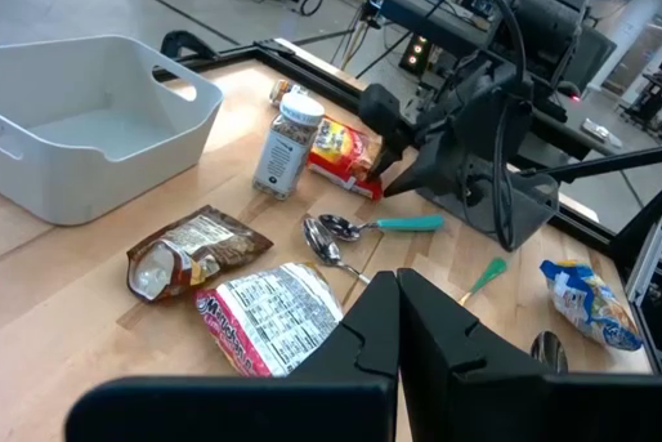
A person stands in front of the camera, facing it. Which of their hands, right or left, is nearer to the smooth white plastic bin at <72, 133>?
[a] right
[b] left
[a]
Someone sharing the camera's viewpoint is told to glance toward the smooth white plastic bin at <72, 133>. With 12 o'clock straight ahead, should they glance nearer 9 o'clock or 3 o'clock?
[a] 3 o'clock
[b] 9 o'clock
[b]
